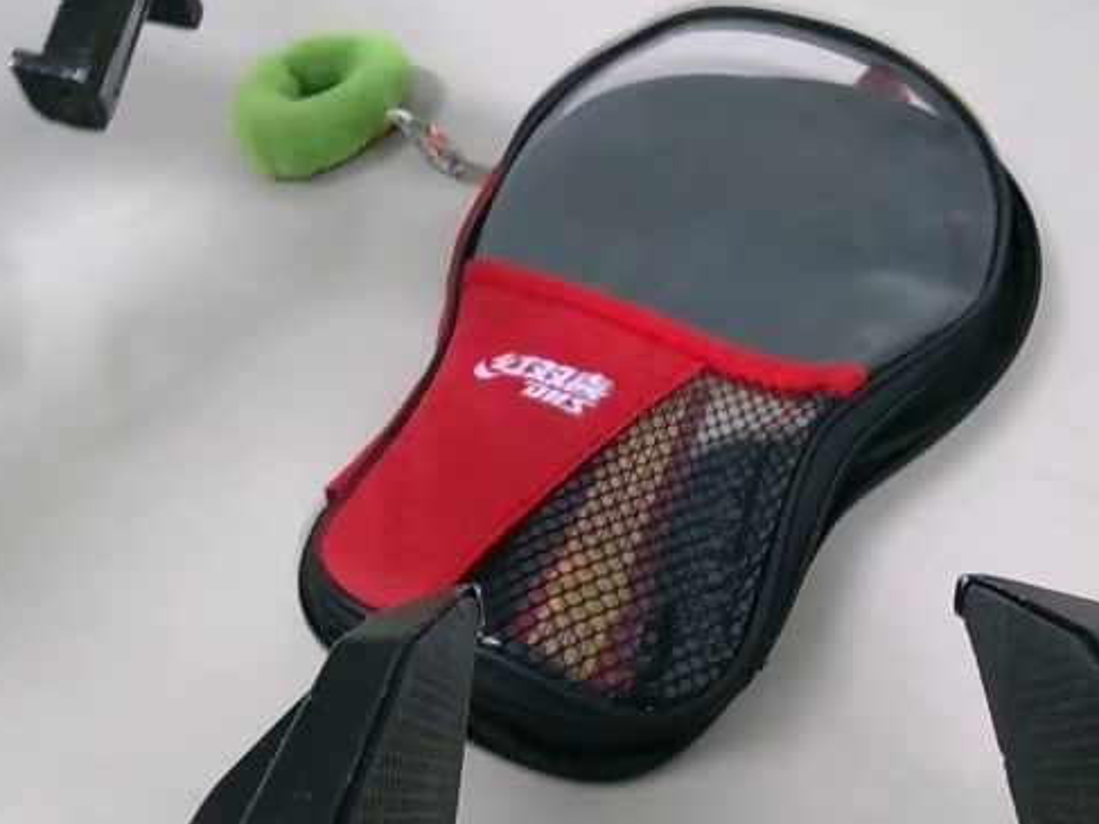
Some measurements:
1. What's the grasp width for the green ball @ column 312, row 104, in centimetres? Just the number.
6.9
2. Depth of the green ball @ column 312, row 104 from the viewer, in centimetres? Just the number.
31.0
